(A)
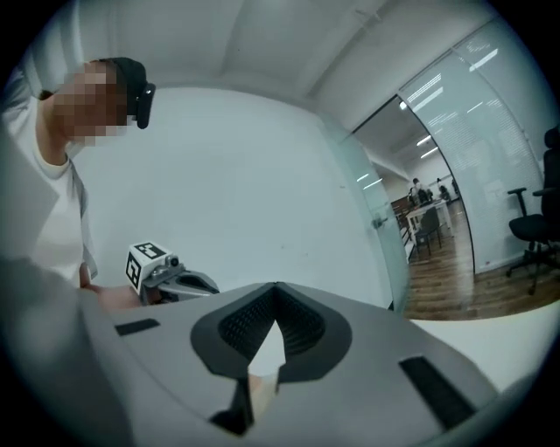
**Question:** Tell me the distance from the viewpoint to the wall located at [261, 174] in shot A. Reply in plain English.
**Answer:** Somewhere near 30.0 inches.

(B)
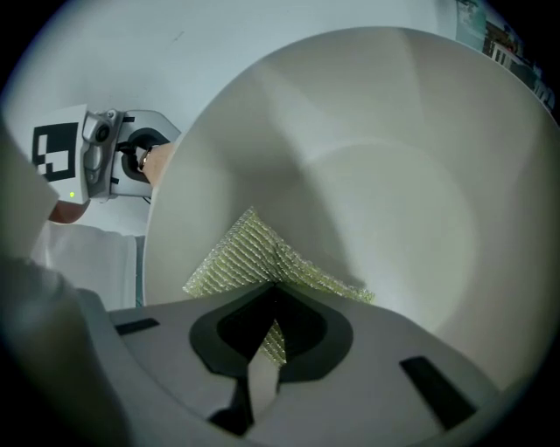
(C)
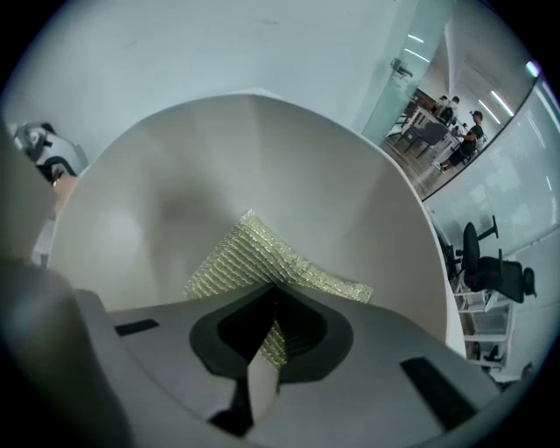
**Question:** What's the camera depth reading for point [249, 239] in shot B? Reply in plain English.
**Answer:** Its depth is about 5.0 inches.

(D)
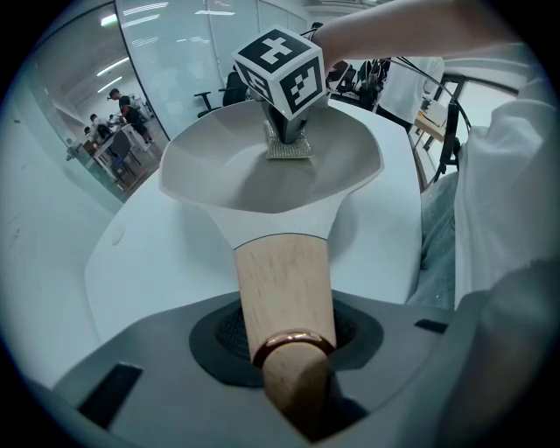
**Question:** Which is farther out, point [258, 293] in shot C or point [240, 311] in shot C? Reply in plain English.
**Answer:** I think point [258, 293] in shot C.

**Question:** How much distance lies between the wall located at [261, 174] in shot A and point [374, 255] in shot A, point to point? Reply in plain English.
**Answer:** About 47.2 inches, straight-line.

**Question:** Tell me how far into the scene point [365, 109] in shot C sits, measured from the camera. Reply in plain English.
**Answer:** 27.2 inches.

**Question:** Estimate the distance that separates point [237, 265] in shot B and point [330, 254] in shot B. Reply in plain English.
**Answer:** Somewhere around 3.6 inches.

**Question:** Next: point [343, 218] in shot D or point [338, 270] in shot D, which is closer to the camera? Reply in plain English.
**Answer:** The nearer one is point [338, 270] in shot D.

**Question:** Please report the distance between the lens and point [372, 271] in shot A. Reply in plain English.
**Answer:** It's 38.6 inches away.

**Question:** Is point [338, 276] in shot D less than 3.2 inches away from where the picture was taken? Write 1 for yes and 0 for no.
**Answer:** 0

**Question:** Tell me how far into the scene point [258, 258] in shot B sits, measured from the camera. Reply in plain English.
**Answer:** That's 4.9 inches.

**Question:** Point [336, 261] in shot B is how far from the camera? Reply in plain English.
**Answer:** 4.9 inches, roughly.

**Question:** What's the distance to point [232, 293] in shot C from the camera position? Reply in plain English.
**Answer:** Roughly 3.4 inches.

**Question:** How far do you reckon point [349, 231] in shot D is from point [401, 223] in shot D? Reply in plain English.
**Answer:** It's about 4.3 inches.

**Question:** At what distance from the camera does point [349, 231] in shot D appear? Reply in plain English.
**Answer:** Roughly 7.3 inches from the viewpoint.

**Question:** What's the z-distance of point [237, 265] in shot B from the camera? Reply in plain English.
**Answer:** Somewhere near 4.8 inches.

